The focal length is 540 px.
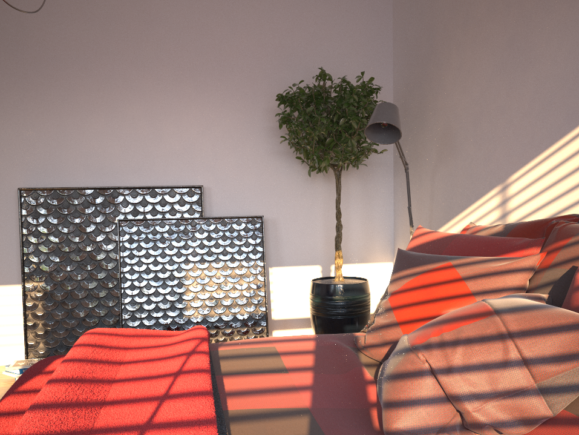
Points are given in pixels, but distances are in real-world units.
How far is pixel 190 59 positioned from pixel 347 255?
6.14 ft

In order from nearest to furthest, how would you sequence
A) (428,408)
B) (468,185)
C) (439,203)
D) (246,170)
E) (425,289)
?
1. (428,408)
2. (425,289)
3. (468,185)
4. (439,203)
5. (246,170)

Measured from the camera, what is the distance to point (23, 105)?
3.74 m

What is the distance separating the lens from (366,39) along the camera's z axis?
4.20 m

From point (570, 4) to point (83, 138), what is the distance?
10.0 feet

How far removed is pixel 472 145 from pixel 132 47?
2.43 metres

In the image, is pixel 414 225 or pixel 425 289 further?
pixel 414 225

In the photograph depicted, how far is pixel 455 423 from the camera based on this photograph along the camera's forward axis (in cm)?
124

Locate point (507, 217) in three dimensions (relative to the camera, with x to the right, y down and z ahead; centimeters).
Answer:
(112, 0, 276)

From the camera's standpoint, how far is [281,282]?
4110mm

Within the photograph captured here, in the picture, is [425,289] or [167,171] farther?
[167,171]

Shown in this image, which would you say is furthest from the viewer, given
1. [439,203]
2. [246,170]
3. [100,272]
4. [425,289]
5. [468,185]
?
[246,170]

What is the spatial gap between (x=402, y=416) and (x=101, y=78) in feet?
11.1

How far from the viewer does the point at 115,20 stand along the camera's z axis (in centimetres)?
385

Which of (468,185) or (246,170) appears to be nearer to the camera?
(468,185)

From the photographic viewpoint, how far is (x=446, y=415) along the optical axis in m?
1.25

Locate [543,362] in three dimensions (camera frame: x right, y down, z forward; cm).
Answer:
(57, 33, 119)

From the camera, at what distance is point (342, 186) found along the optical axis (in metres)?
4.19

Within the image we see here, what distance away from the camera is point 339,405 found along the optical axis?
150 cm

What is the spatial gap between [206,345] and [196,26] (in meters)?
2.86

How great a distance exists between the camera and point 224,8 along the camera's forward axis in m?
3.99

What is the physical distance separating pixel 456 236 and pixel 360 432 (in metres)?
1.22

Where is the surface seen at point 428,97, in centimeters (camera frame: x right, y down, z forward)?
(93, -80, 364)
